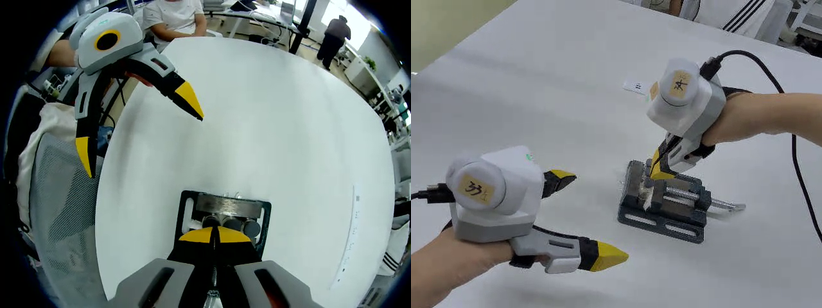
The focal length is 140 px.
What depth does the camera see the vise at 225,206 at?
0.154 meters
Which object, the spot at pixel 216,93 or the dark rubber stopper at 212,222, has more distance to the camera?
The spot at pixel 216,93
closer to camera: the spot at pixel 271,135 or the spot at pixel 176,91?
The spot at pixel 176,91
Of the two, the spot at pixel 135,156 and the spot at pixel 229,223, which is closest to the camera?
The spot at pixel 229,223
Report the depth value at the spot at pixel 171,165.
0.212 meters
